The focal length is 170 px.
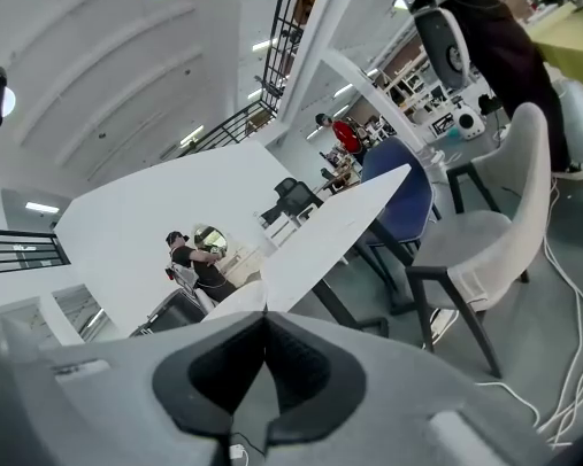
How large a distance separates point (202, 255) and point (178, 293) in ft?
2.346

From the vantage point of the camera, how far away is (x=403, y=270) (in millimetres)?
1180

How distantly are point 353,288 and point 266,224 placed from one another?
1204 mm

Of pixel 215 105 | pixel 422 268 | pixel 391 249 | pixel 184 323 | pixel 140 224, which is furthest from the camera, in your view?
pixel 215 105

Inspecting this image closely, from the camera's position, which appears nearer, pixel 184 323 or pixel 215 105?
pixel 184 323

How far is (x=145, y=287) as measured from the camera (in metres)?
1.960

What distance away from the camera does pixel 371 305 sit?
1.131m

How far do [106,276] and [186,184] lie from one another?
6.503ft

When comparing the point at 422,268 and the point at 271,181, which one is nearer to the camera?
the point at 422,268

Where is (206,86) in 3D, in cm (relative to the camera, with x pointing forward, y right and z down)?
(456.3, -286.2, -526.0)

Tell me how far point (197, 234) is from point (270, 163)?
158.8cm

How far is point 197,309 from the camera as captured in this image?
5.741 feet

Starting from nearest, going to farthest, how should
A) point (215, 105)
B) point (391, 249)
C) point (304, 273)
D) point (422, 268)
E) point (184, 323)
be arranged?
point (422, 268) → point (304, 273) → point (391, 249) → point (184, 323) → point (215, 105)

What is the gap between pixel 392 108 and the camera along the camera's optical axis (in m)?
2.236

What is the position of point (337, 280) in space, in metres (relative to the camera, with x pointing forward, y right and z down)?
(1.684, 0.455, 0.466)

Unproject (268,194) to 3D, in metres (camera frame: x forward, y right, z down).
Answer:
(2.579, -0.342, -0.585)

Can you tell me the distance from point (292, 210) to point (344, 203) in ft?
4.219

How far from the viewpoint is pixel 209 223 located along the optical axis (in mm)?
2307

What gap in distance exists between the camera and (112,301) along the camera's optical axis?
176.4 cm

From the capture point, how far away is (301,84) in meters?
2.913

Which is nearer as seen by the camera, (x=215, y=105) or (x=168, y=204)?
(x=168, y=204)

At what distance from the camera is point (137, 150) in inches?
171.92

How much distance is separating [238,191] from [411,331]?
8.148ft
